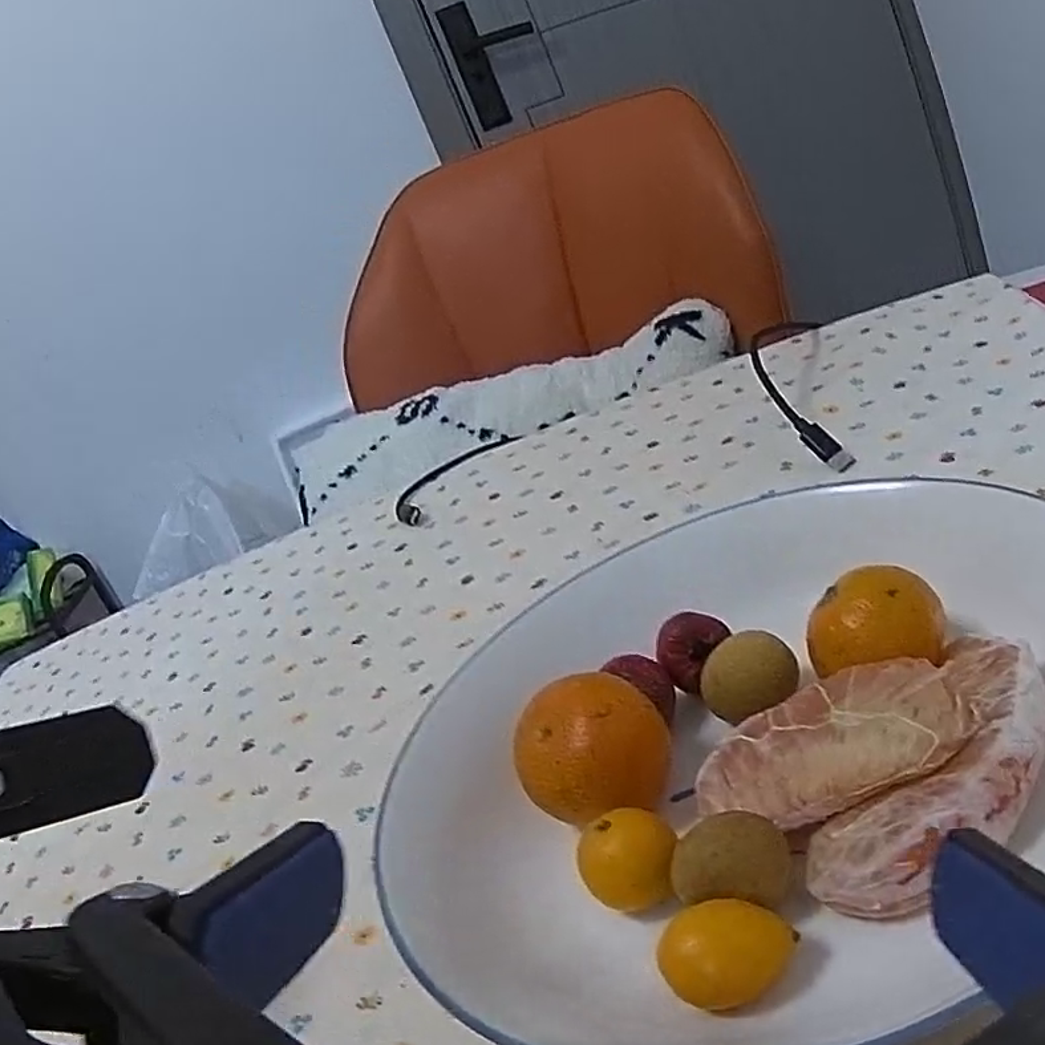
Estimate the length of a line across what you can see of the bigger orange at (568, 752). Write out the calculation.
Physical span ≈ 4.3 cm
Endpoints: (514, 765), (668, 729)
Span in pixels = √((668 - 514)² + (765 - 729)²) = 158 px
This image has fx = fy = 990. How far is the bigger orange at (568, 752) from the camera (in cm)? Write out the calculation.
Distance = focal length · physical span / span in pixels = 990 · 4.3 / 158 = 26.9 cm
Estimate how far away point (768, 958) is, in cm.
19.8
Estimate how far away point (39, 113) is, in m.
1.447
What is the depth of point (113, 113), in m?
1.476
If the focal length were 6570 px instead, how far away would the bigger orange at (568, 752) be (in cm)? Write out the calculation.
Distance = focal length · physical span / span in pixels = 6570 · 4.3 / 158 = 178.8 cm
